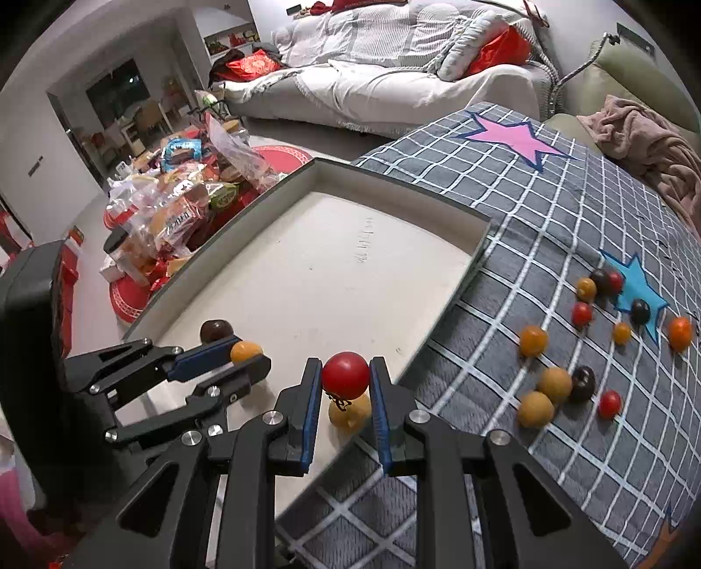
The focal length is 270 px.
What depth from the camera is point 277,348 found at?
19.9 cm

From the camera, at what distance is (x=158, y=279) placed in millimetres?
481

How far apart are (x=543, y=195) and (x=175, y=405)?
0.458 meters

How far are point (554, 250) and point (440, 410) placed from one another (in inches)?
7.85

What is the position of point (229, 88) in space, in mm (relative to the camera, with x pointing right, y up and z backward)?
(-1003, 1845, -1661)

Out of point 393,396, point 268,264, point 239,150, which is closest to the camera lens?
point 393,396

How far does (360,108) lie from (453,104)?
0.513 meters

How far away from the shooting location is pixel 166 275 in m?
0.469

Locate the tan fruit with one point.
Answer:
(349, 412)

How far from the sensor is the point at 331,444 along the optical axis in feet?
0.513

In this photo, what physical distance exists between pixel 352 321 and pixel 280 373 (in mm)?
67

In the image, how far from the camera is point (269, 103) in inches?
61.47

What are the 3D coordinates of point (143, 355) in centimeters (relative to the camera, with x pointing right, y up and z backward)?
(-13.2, -3.7, -13.8)

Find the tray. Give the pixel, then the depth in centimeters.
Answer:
(333, 272), 22.9 centimeters

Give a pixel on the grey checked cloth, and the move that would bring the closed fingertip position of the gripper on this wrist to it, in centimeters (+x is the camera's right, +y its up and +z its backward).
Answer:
(548, 210), offset (24.1, 14.1, -10.9)

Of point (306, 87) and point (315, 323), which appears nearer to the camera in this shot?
point (315, 323)

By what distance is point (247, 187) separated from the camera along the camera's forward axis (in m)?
0.657

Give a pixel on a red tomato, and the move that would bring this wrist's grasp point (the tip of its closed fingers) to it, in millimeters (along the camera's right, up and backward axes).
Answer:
[345, 375], offset (-1, 5, 22)

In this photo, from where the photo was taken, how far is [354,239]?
9.70 inches

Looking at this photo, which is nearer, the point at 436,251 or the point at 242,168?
the point at 436,251

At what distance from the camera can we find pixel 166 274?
47.0 centimetres
